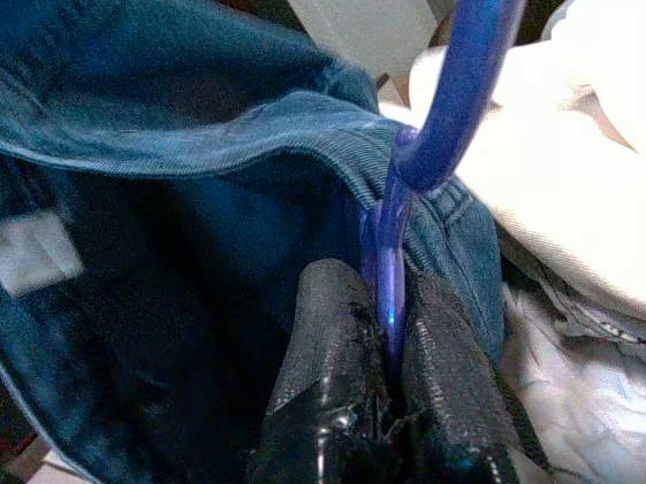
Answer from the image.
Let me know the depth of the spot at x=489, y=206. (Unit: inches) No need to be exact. Approximately 8 inches
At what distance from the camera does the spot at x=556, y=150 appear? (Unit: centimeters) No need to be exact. Approximately 21 centimeters
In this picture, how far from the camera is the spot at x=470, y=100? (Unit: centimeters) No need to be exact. Approximately 5 centimeters
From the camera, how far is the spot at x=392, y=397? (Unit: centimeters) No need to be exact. Approximately 7 centimeters
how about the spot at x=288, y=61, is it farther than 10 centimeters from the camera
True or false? True
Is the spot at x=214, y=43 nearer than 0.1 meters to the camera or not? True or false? False
